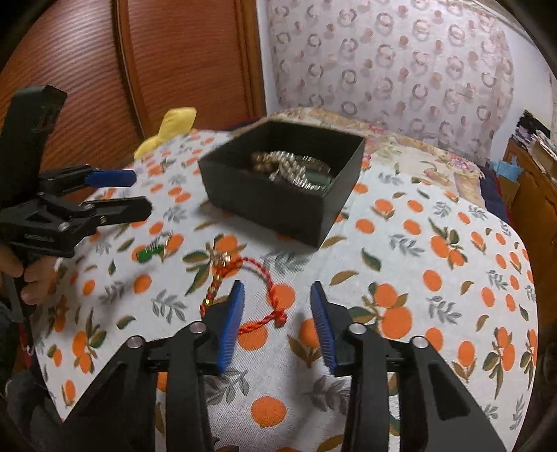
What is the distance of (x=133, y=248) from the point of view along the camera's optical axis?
193 millimetres

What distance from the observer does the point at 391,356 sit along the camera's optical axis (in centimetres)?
6.5

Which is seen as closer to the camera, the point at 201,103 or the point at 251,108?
the point at 201,103

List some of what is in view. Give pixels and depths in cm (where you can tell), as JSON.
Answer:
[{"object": "red cord bracelet", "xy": [264, 274]}, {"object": "box", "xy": [278, 205], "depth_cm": 16.5}]

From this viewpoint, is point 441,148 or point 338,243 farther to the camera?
point 441,148

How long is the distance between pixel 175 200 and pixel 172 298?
13.4 cm

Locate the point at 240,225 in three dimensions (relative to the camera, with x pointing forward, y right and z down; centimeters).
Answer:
(20.3, -3.6, -0.9)

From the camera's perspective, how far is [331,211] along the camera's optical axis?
16.6cm

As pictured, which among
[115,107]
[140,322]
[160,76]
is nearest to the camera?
[140,322]

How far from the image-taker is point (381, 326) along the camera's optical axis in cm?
12.7

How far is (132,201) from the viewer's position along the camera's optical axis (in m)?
0.124

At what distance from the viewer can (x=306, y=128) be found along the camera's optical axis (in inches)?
9.15

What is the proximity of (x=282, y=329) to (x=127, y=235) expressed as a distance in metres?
0.203

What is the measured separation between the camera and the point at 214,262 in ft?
0.572

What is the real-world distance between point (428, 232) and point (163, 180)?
35.0 centimetres

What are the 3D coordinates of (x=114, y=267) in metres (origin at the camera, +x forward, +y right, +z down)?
(0.176, -0.172, 0.034)

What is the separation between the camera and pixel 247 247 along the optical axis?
0.185 m

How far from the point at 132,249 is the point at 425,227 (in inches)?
12.24
